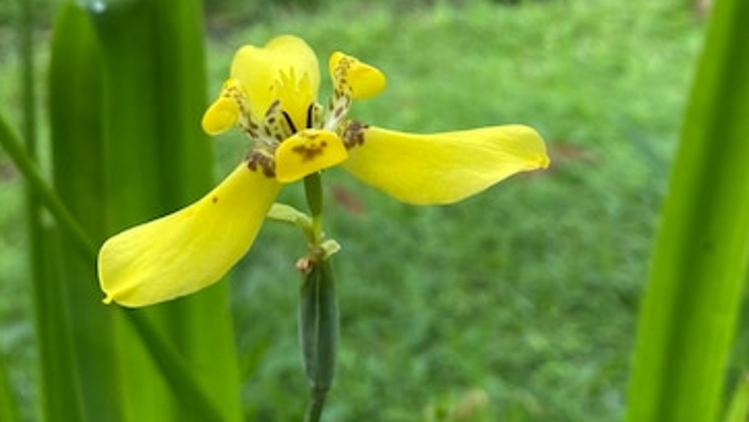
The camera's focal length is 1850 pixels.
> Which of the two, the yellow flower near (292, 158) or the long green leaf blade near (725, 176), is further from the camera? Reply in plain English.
The long green leaf blade is further.
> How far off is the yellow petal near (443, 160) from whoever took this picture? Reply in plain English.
The yellow petal near (443, 160) sits about 31.2 centimeters away.
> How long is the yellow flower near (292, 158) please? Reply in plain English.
I'd put the yellow flower near (292, 158) at 7.5 centimeters.
